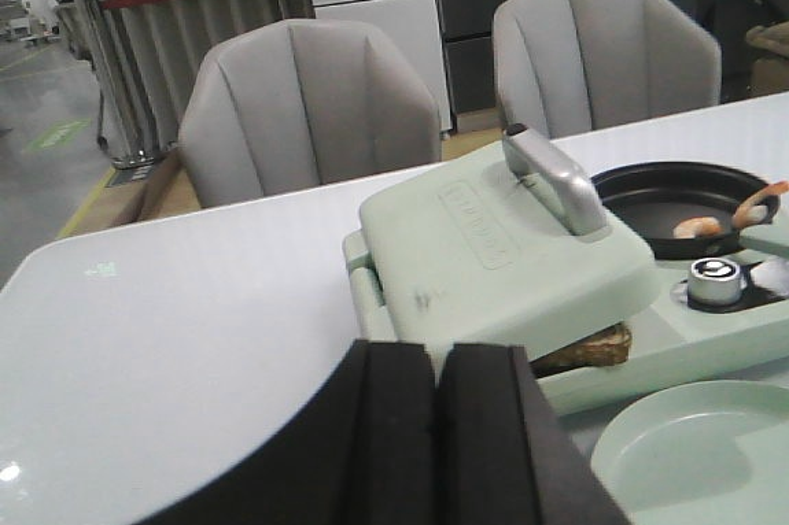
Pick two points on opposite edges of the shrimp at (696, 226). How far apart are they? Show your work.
Actual size ≈ 3.6 cm
Opposite edges: (674, 229), (720, 224)
Apparent size = sqrt((720 - 674)^2 + (229 - 224)^2) = 46 px
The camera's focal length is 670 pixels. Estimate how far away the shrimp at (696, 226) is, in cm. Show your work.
Depth = focal length * actual size / apparent size = 670 * 3.6 / 46 = 52.4 cm
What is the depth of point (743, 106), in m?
1.017
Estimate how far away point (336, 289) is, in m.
0.667
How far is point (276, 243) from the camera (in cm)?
78.4
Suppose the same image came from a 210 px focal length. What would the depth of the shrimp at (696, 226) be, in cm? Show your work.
Depth = focal length * actual size / apparent size = 210 * 3.6 / 46 = 16.4 cm
